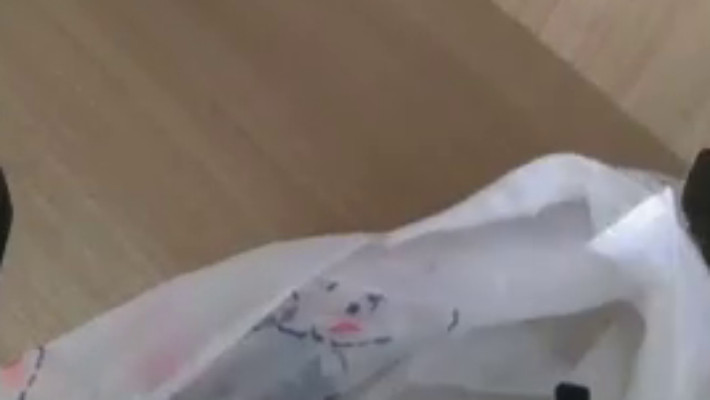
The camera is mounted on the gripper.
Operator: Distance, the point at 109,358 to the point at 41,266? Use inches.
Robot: 2.3 inches
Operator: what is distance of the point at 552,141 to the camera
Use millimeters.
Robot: 421 millimeters
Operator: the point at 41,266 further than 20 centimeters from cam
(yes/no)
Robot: yes
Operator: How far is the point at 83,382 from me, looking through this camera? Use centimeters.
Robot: 29.2 centimeters
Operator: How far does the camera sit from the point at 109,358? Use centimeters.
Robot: 29.4 centimeters
